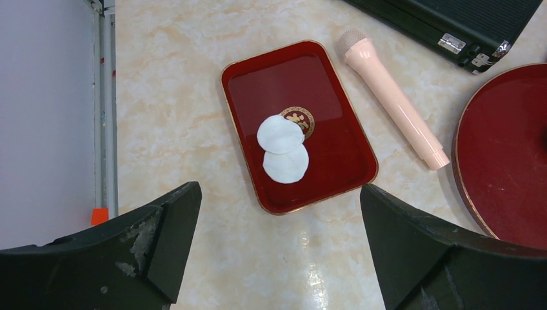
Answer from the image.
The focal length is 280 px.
Q1. is the small red tray near (284, 83) more than 110 mm across
Answer yes or no.
A1. Yes

Q2. As seen in the frame, should the small red tray near (284, 83) be carried up or down to reach the round red plate near (500, 139)?
A2. Down

Q3. Relative to the round red plate near (500, 139), is the small red tray near (284, 83) on the left or the right in the image?
A3. Left

